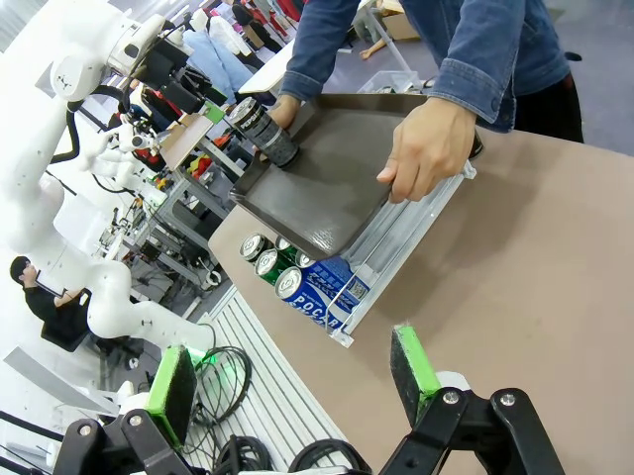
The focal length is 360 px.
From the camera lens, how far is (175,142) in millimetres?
2717

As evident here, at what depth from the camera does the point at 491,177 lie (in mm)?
565

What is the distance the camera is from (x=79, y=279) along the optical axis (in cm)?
80.8

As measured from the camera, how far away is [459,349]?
0.45m

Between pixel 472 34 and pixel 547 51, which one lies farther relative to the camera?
pixel 547 51

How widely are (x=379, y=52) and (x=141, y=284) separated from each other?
10.856ft

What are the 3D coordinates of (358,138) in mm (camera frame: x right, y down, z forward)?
(67, -179, 581)

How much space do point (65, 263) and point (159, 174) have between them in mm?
2188

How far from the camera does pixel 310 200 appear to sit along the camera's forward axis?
0.57 meters

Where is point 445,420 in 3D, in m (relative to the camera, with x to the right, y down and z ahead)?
(0.035, 0.048, 0.087)

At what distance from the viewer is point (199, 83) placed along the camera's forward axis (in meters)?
0.54

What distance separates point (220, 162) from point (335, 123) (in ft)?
6.86

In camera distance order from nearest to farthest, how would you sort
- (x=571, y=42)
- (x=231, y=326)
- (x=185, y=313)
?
1. (x=231, y=326)
2. (x=571, y=42)
3. (x=185, y=313)

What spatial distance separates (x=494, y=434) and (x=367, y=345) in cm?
46.8

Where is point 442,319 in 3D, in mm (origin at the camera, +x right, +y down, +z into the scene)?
(178, 105, 488)

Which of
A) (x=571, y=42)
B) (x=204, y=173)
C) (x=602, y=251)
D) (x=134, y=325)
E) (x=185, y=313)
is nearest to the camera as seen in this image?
(x=602, y=251)

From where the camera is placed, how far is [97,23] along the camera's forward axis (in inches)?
15.71

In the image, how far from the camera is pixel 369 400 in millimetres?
487

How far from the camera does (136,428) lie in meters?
0.08

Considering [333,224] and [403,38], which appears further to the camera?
[403,38]

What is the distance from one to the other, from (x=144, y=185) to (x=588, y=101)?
10.115 feet

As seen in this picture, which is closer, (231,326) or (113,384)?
(231,326)

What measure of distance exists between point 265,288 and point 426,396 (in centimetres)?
71.1
